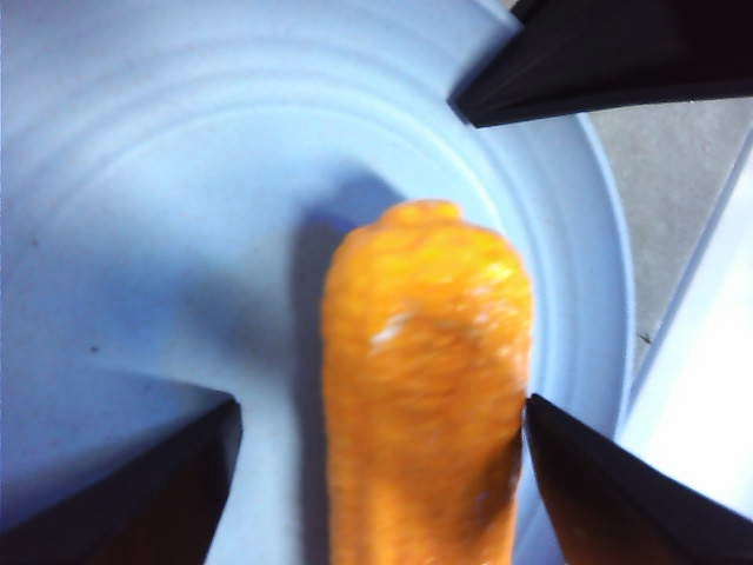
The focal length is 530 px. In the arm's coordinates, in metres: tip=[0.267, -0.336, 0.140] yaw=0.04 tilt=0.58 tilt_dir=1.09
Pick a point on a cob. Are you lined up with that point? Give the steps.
Cob: pixel (426, 377)
Spot straight below the gripper: (389, 411)
Error right in the image ~ 0.001 m
Error up in the image ~ 0.008 m
Image right, in the arm's axes = (cos(yaw), sin(yaw)) = (cos(0.04), sin(0.04)) = (0.999, 0.040)
Image up, in the arm's axes = (-sin(yaw), cos(yaw)) = (-0.040, 0.999)
Move = error right * image right + error up * image up = 0.001 * (0.999, 0.040) + 0.008 * (-0.040, 0.999) = (0.001, 0.008) m
New position = tip + move = (0.267, -0.336) + (0.001, 0.008) = (0.268, -0.328) m
Distance to move = sqrt(0.001**2 + 0.008**2) = 0.008 m
Lined up (within 0.02 m)? 0.008 < 0.02, so yes
